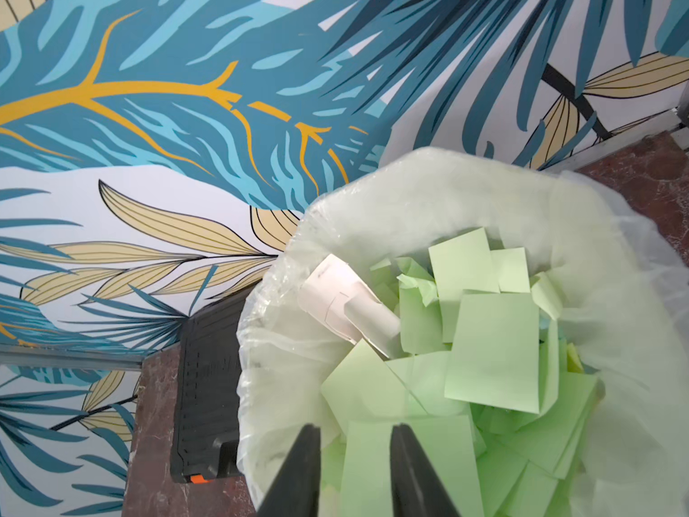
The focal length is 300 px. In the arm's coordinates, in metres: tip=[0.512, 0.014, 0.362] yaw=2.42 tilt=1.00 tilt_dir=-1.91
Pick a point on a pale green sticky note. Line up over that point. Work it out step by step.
Pale green sticky note: pixel (461, 262)
Where the gripper would land: (447, 428)
Error right in the picture ≈ 0.017 m
Error up in the picture ≈ 0.108 m
Picture right, in the arm's axes = (cos(yaw), sin(yaw)) = (cos(2.42), sin(2.42)) = (-0.751, 0.661)
Picture up, in the arm's axes = (-sin(yaw), cos(yaw)) = (-0.661, -0.751)
Move = error right × picture right + error up × picture up = 0.017 × (-0.751, 0.661) + 0.108 × (-0.661, -0.751) = (-0.084, -0.070) m
Target = tip + move = (0.512, 0.014) + (-0.084, -0.070) = (0.428, -0.056) m
Distance to move = √((-0.084)² + (-0.070)²) = 0.109 m
Lined up before moving (within 0.02 m)? 0.109 ≥ 0.02, so no
